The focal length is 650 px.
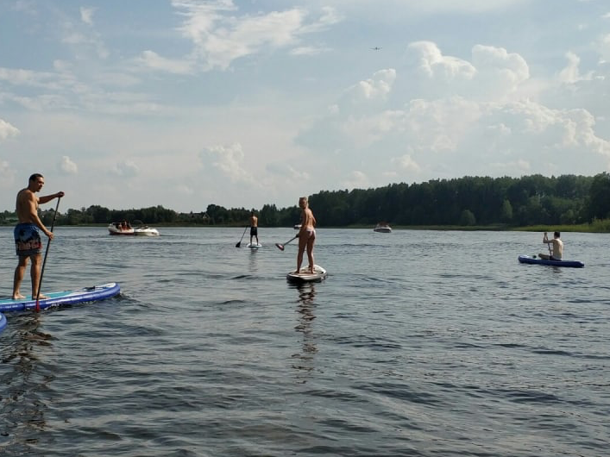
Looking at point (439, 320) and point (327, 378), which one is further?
point (439, 320)

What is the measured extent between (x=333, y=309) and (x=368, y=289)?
6.03m

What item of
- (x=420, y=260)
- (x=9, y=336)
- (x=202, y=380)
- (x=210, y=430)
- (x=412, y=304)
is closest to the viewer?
(x=210, y=430)

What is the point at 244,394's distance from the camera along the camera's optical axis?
826 centimetres

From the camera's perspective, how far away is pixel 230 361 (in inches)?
399

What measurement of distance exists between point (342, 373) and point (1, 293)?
1352cm

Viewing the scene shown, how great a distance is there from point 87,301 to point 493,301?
37.8 feet

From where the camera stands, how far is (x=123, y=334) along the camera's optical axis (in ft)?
40.3

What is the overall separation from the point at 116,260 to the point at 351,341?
2721cm

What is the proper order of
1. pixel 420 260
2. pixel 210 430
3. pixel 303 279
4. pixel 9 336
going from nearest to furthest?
pixel 210 430 → pixel 9 336 → pixel 303 279 → pixel 420 260

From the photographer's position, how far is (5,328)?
40.5ft

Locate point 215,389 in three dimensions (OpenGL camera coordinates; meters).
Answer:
(-1.18, -2.09, -8.44)

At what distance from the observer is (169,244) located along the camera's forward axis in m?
66.2

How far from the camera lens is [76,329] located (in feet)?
41.1

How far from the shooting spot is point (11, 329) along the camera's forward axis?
12342 mm

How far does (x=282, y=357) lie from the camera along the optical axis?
10.6m

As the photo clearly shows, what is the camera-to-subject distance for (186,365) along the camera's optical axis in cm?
981

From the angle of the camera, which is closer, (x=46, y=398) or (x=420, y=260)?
(x=46, y=398)

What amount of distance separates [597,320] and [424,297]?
211 inches

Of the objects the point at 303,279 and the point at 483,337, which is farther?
the point at 303,279

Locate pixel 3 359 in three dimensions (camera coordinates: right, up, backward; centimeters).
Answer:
(-465, -203, -968)

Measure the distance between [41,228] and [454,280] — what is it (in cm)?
1775

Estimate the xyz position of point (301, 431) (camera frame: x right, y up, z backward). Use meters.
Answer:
(-0.05, -2.13, -6.90)
